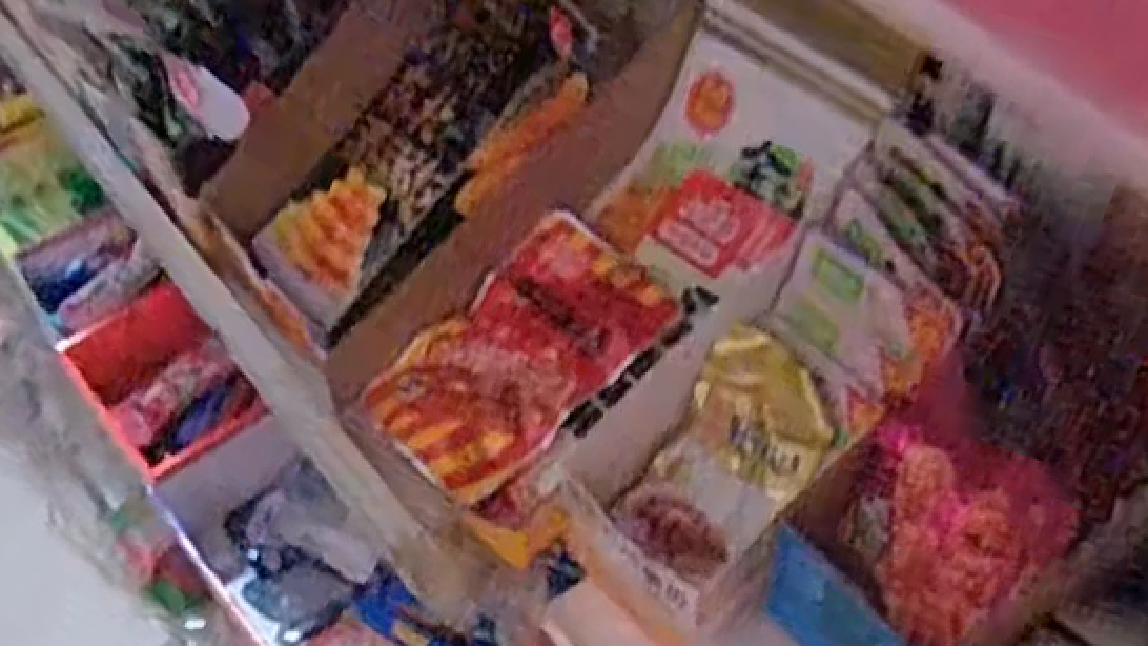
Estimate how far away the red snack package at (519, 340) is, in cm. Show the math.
Edges: (410, 462), (627, 255)
Real size ≈ 14.2 cm
Size in pixels = √((627 − 410)² + (462 − 255)²) = 300 px
Focal length ≈ 1250 px
Depth = focal length × real size / size in pixels = 1250 × 14.2 / 300 = 59.2 cm
